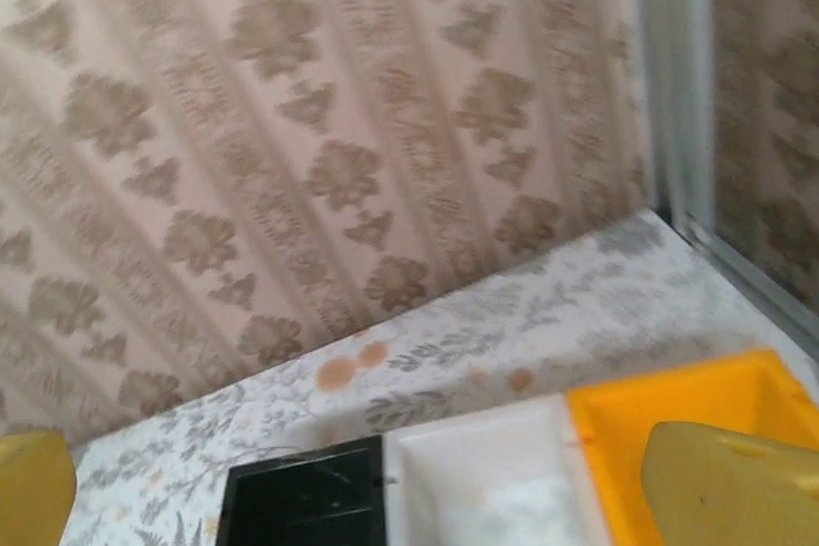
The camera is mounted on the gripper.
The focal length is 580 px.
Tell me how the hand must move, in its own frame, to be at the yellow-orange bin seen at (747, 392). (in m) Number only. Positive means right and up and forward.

[0.235, -0.157, 0.195]

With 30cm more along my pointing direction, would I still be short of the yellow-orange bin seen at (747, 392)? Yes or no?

no

